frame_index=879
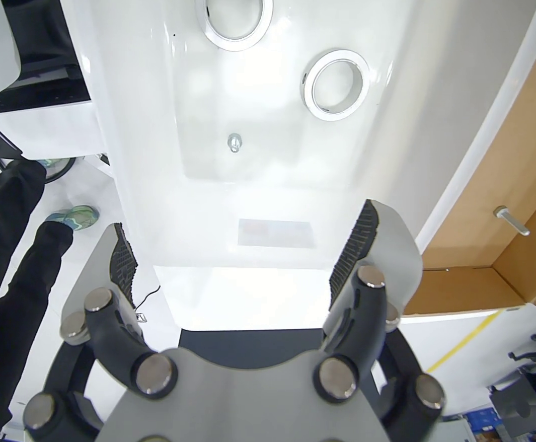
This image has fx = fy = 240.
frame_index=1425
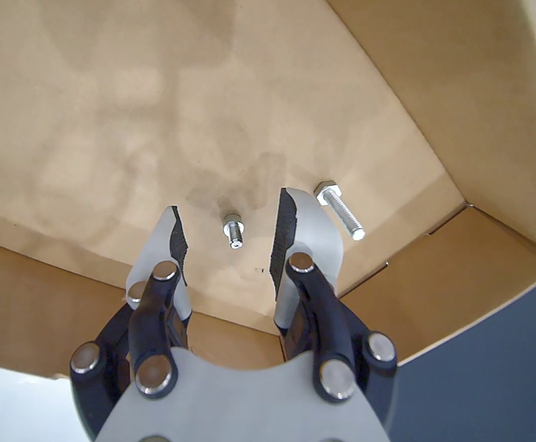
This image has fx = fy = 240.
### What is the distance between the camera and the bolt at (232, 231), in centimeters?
Roughly 13.9 cm

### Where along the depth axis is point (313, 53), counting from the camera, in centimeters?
Roughly 10.1 cm

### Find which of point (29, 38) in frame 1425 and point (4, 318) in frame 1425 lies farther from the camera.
Point (4, 318) in frame 1425

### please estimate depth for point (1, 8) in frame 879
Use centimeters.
Roughly 17.4 cm

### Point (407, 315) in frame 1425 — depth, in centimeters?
Roughly 18.0 cm

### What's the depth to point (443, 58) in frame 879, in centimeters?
Roughly 17.9 cm

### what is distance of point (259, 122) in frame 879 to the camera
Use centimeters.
Roughly 20.2 cm

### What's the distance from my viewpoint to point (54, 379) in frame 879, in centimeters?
Roughly 6.5 cm

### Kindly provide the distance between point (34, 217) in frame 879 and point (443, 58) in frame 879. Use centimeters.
Roughly 157.4 cm

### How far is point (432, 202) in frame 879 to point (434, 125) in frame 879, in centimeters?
Roughly 7.6 cm

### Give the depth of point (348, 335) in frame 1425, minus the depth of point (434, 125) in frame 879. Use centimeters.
-12.0 cm

